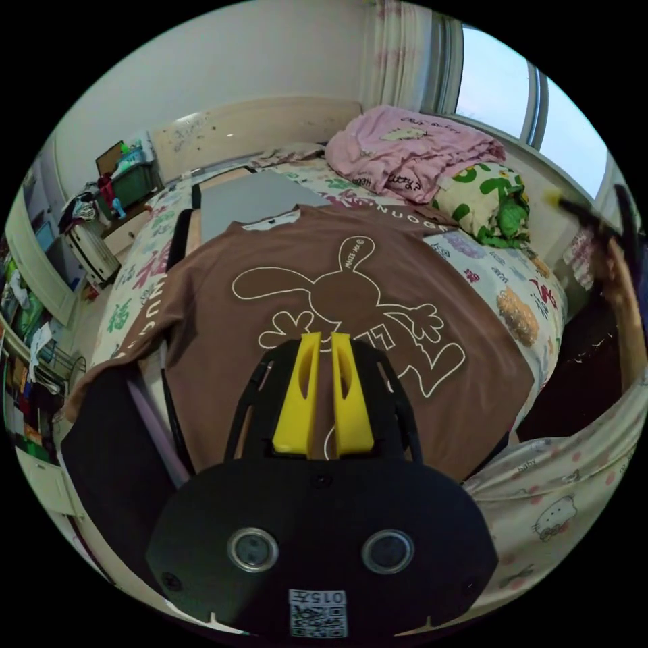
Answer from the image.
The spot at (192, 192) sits 110 centimeters from the camera.
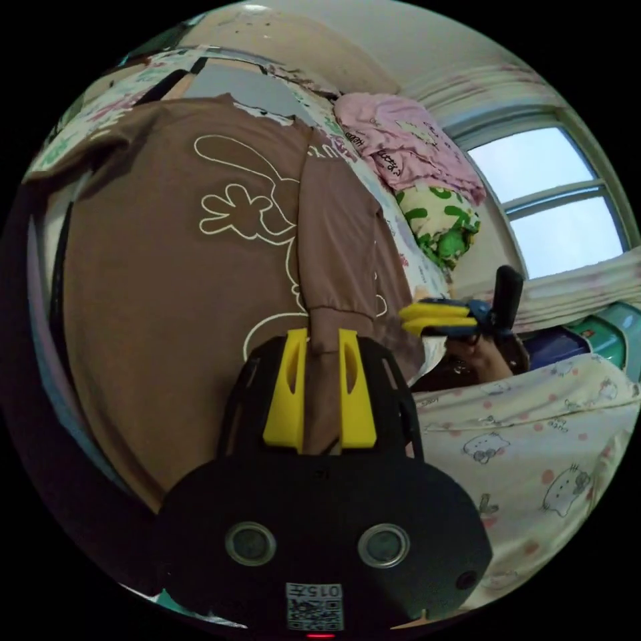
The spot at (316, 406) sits 30 centimeters from the camera.
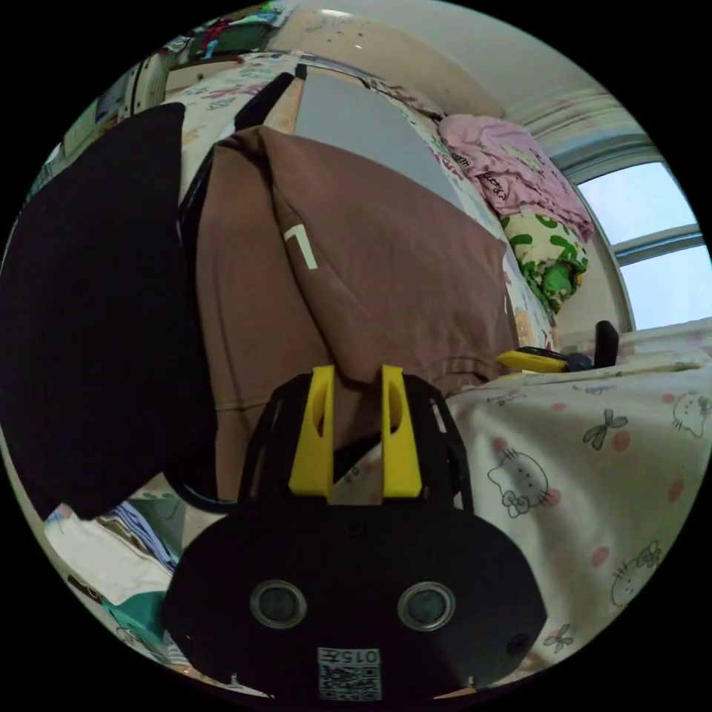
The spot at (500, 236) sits 81 centimeters from the camera.
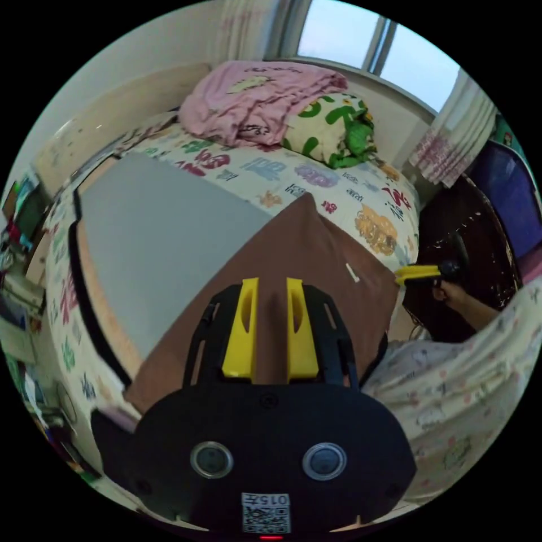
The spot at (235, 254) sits 45 centimeters from the camera.
